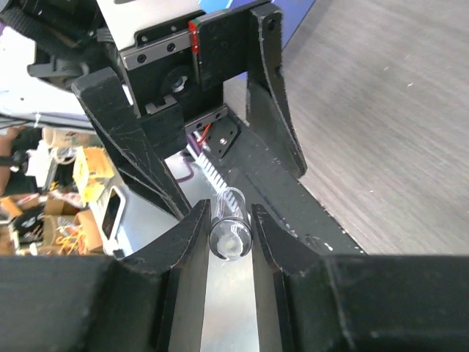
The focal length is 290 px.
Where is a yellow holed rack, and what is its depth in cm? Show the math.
Position in the image: (93, 171)
Endpoints: (82, 147), (100, 193)
Size in pixels = √((100 - 82)² + (193 - 147)²) = 49 px
Real size ≈ 14.4 cm
Depth = focal length × real size / size in pixels = 290 × 14.4 / 49 = 85.2 cm
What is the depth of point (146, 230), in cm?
68.7
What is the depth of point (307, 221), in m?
0.394
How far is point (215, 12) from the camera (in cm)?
18.4
